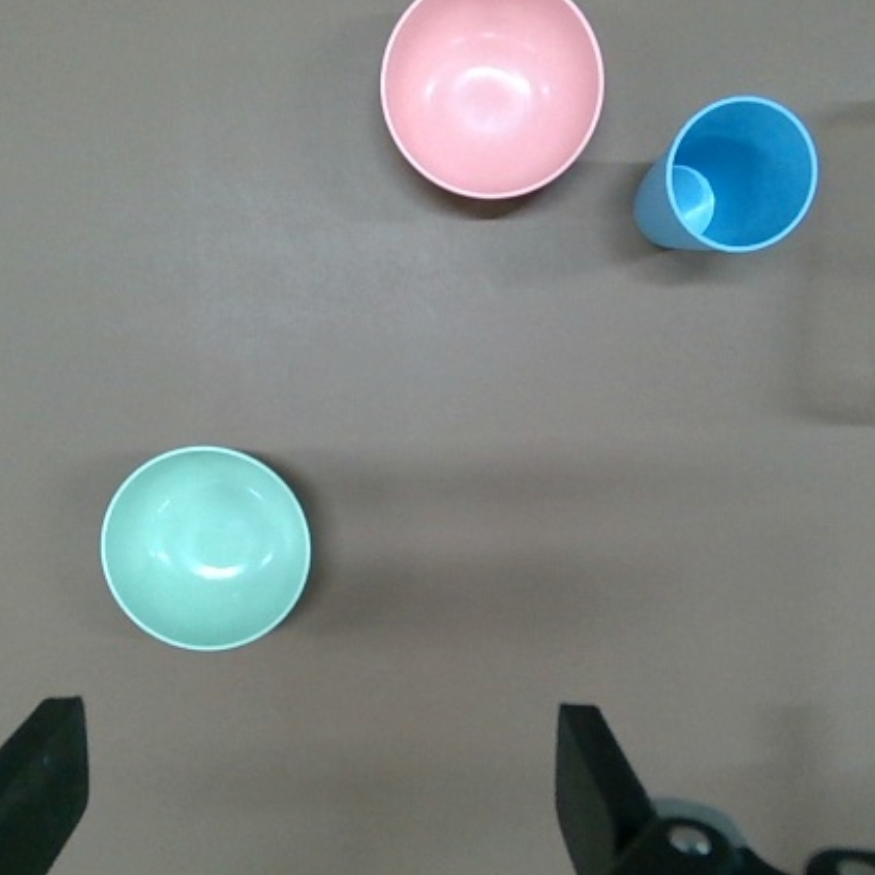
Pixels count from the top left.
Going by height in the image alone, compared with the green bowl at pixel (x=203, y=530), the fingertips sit lower.
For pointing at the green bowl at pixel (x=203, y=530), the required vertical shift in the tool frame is down.
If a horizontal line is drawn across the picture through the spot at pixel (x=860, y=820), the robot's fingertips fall above it.
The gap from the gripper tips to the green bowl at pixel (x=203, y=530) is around 41.7 centimeters.
